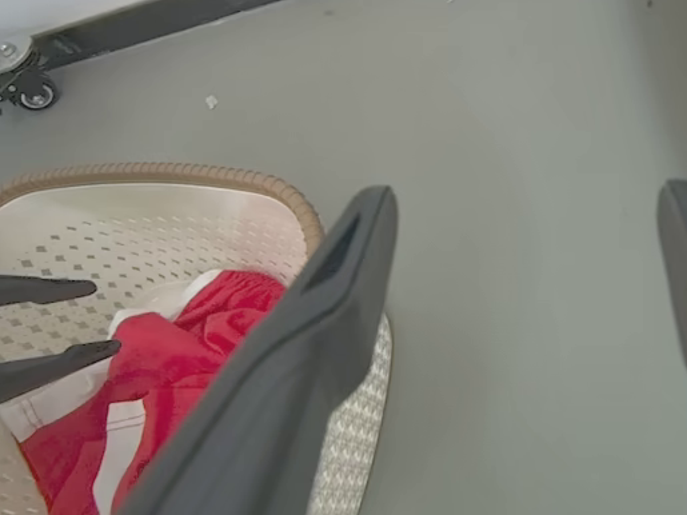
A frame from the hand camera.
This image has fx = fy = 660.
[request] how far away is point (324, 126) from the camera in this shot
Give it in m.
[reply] 0.590 metres
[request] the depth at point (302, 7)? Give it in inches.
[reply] 26.2 inches
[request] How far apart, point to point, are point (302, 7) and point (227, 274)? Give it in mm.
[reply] 309 millimetres
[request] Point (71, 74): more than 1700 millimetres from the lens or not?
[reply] nope
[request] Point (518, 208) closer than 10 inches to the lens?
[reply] nope
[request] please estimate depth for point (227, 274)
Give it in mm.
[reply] 510 millimetres
